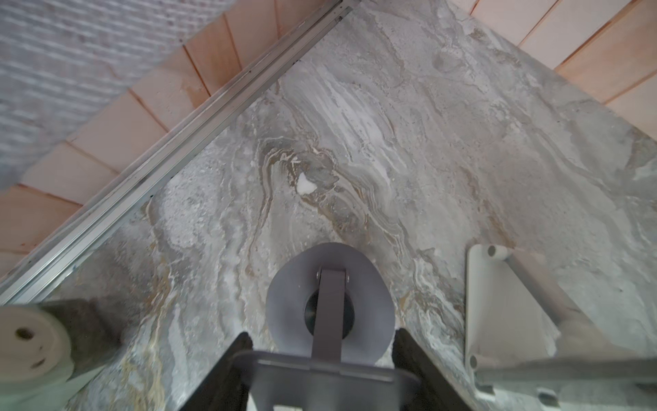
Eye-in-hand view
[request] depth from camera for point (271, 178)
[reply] About 23 centimeters.
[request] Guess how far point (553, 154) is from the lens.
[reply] About 25 centimeters.
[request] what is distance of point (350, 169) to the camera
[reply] About 24 centimeters.
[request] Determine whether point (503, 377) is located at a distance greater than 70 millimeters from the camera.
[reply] Yes.
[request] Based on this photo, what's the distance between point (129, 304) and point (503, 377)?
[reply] About 29 centimeters.
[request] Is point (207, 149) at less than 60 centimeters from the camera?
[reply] Yes.
